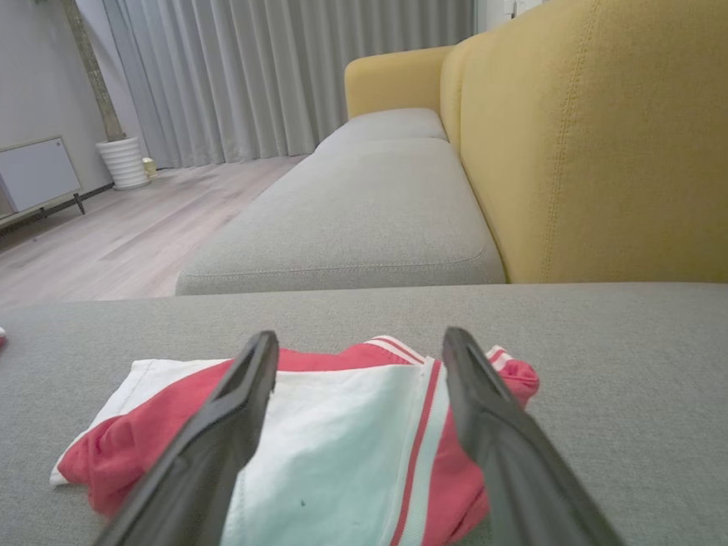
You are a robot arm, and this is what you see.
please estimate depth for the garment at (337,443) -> about 17.8 cm
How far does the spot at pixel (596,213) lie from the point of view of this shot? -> about 51.3 cm
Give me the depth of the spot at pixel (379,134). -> about 179.0 cm
